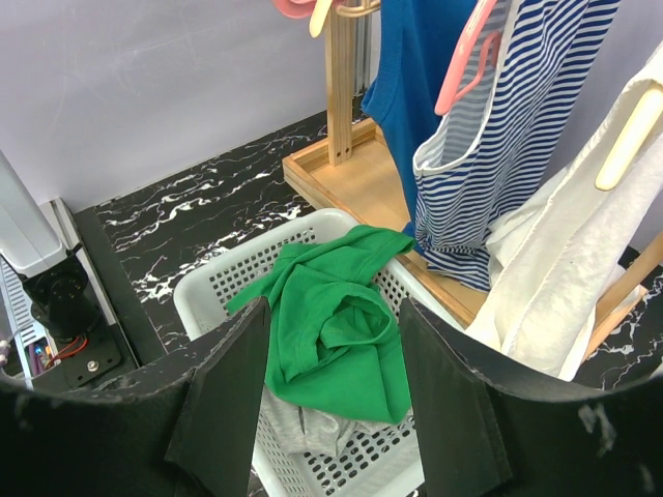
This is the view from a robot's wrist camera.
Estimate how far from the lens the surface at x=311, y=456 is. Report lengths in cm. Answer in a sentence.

Judging by eye, the surface at x=311, y=456 is 47.5 centimetres from the camera.

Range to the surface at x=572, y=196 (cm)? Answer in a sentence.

In this image, the depth of the surface at x=572, y=196 is roughly 26.1 centimetres.

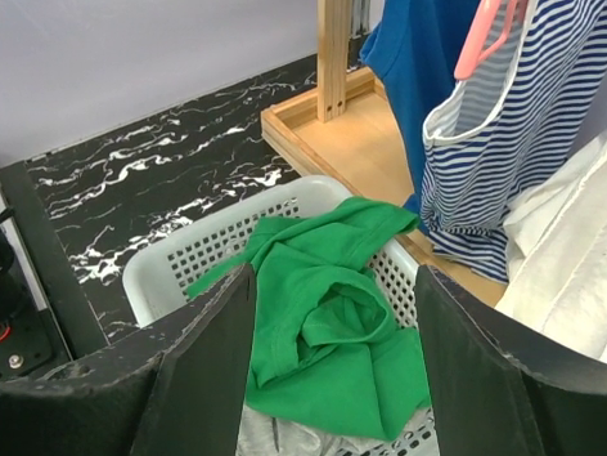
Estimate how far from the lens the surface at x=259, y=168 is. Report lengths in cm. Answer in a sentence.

Judging by eye, the surface at x=259, y=168 is 76.7 centimetres from the camera.

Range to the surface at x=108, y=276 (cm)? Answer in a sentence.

In this image, the depth of the surface at x=108, y=276 is roughly 65.2 centimetres.

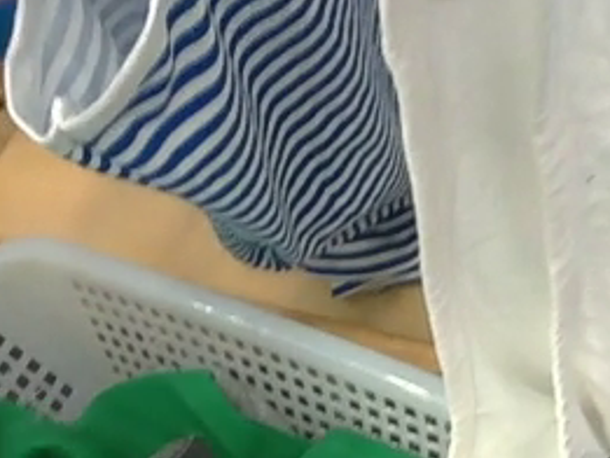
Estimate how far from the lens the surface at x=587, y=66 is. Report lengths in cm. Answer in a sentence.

Judging by eye, the surface at x=587, y=66 is 19.2 centimetres from the camera.

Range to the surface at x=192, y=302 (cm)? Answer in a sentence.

In this image, the depth of the surface at x=192, y=302 is roughly 44.5 centimetres.

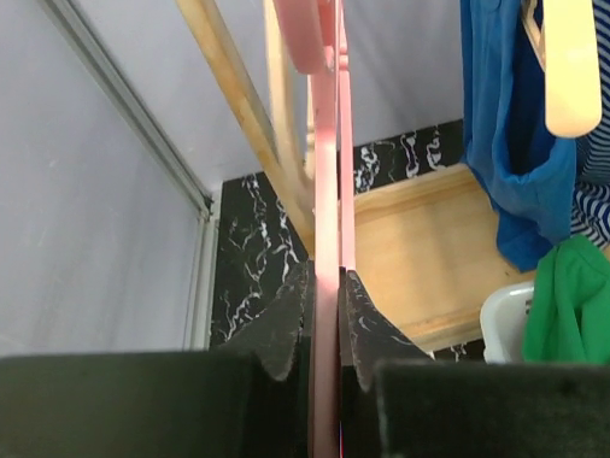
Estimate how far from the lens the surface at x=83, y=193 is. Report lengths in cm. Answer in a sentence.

Judging by eye, the surface at x=83, y=193 is 58.4 centimetres from the camera.

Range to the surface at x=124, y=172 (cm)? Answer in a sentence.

In this image, the depth of the surface at x=124, y=172 is roughly 67.9 centimetres.

